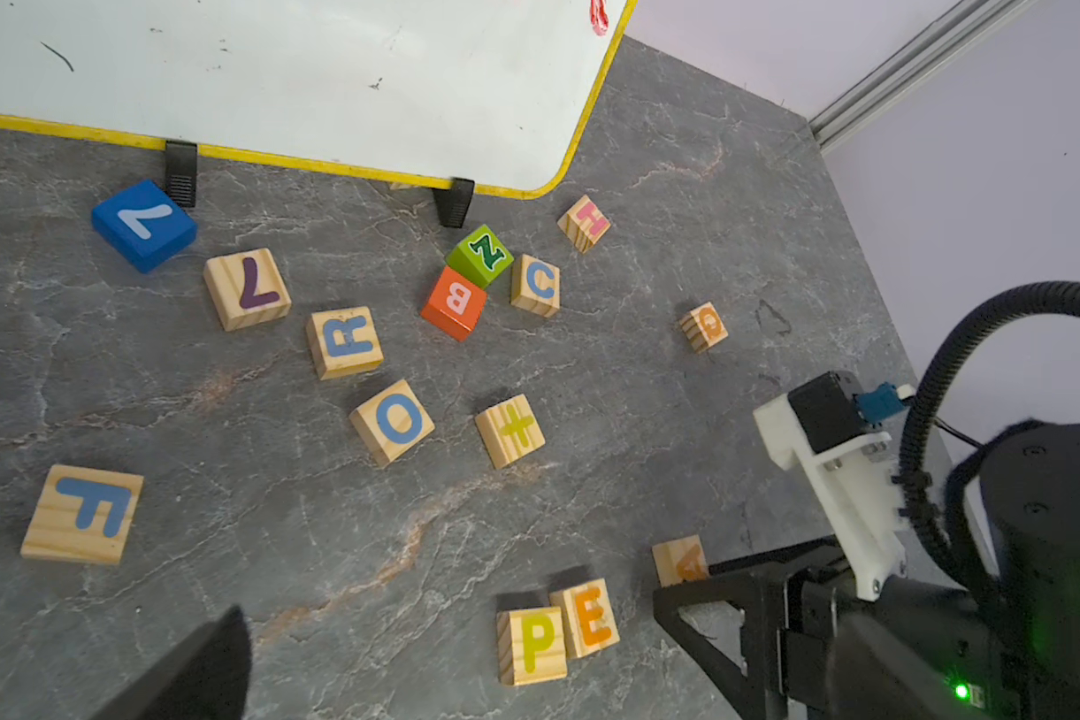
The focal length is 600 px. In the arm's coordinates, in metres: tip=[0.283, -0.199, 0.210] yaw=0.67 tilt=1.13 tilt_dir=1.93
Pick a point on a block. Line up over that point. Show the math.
Block: at (86, 508)
Spot straight below the gripper: (253, 698)
Gap right in the image: about -0.075 m
Gap up in the image: about 0.055 m
Image right, in the arm's axes = (cos(yaw), sin(yaw)) = (cos(0.67), sin(0.67)) = (0.784, 0.621)
Image up, in the arm's axes = (-sin(yaw), cos(yaw)) = (-0.621, 0.784)
Move = gap right * image right + gap up * image up = -0.075 * (0.784, 0.621) + 0.055 * (-0.621, 0.784) = (-0.093, -0.003) m
New position = tip + move = (0.283, -0.199) + (-0.093, -0.003) = (0.190, -0.202) m
Length of the move = sqrt((-0.093)^2 + (-0.003)^2) = 0.093 m
Already lined up (within 0.02 m)? 0.093 >= 0.02, so no
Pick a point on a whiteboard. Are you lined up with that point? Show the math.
Whiteboard: at (39, 3)
Spot straight below the gripper: (253, 698)
Gap right in the image: about -0.146 m
Gap up in the image: about 0.219 m
Image right, in the arm's axes = (cos(yaw), sin(yaw)) = (cos(0.67), sin(0.67)) = (0.784, 0.621)
Image up, in the arm's axes = (-sin(yaw), cos(yaw)) = (-0.621, 0.784)
Move = gap right * image right + gap up * image up = -0.146 * (0.784, 0.621) + 0.219 * (-0.621, 0.784) = (-0.250, 0.081) m
New position = tip + move = (0.283, -0.199) + (-0.250, 0.081) = (0.033, -0.118) m
Length of the move = sqrt((-0.250)^2 + 0.081^2) = 0.263 m
Lined up (within 0.02 m)? 0.263 >= 0.02, so no
